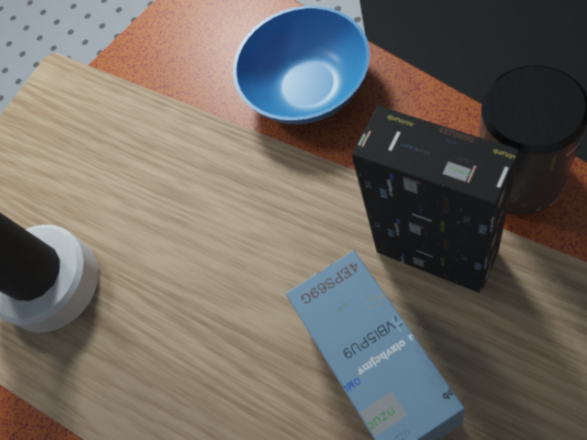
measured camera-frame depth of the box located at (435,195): 15.6 in
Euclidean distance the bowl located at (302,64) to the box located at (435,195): 11.6 in
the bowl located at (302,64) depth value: 25.4 in
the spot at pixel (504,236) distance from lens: 21.0 in
